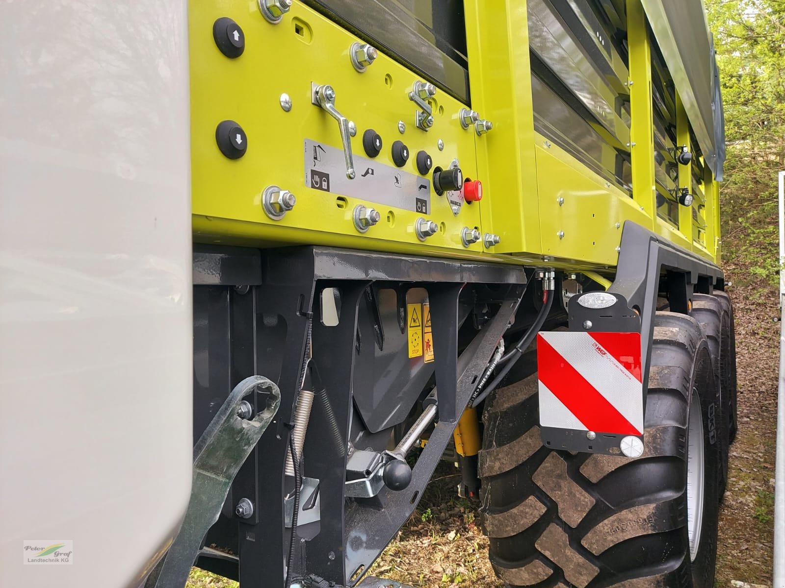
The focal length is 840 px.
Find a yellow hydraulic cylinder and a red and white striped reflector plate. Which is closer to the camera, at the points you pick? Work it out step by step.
Yellow hydraulic cylinder: at (467, 433), depth ≈ 311.7 cm
Red and white striped reflector plate: at (590, 381), depth ≈ 221.5 cm
Compare the depths: 221.5 < 311.7
Closer to the camera: red and white striped reflector plate
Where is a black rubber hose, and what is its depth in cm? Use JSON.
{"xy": [519, 347], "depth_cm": 254.8}
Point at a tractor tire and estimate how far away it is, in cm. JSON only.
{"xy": [720, 354], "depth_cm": 410.2}
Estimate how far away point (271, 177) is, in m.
1.49
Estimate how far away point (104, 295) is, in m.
1.19
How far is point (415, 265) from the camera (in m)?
1.85
